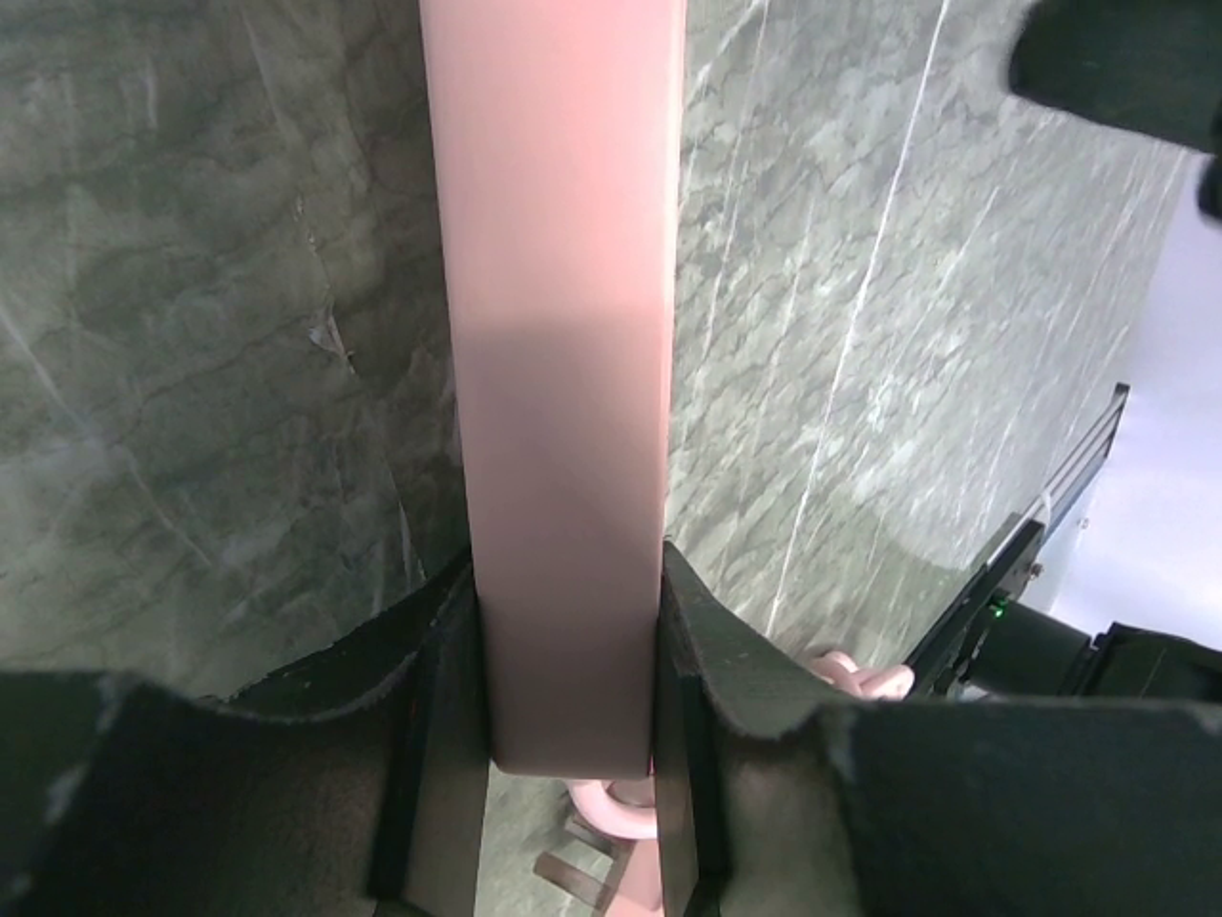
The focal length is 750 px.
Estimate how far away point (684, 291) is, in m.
0.17
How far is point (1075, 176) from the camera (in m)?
0.34
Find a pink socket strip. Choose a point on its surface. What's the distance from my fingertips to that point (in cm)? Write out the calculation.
Where the fingertips would meet: pixel (578, 552), depth ~ 14.9 cm
Pink socket strip: pixel (554, 94), depth ~ 7.6 cm
Ahead = object depth - fingertip depth = 7.6 - 14.9 = -7.3 cm
Right of the fingertips ~ 0.0 cm
Down from the fingertips ~ -5.5 cm
Distance = sqrt(ahead**2 + right**2 + down**2) = sqrt((-7.3)**2 + 0.0**2 + (-5.5)**2) = 9.1 cm
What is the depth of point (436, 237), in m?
0.12
